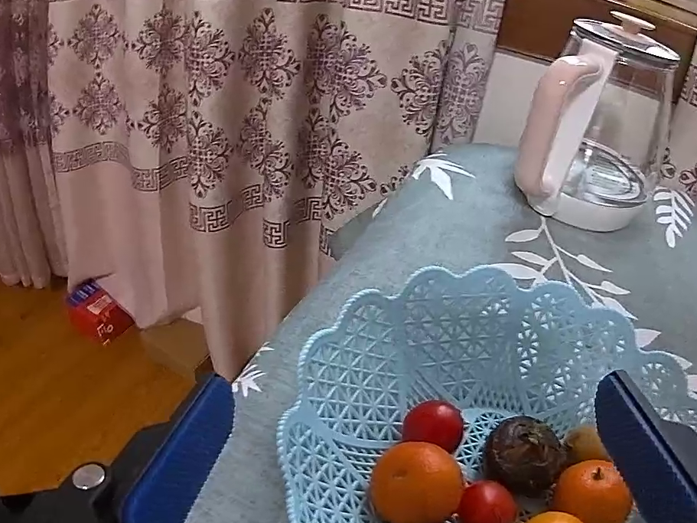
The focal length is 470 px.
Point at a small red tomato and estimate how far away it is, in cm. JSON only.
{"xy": [434, 421], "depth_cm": 20.7}
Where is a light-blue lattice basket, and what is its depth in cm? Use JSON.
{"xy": [498, 348], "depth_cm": 25.9}
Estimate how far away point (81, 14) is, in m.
0.732
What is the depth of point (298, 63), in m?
0.632
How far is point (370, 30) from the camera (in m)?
0.588
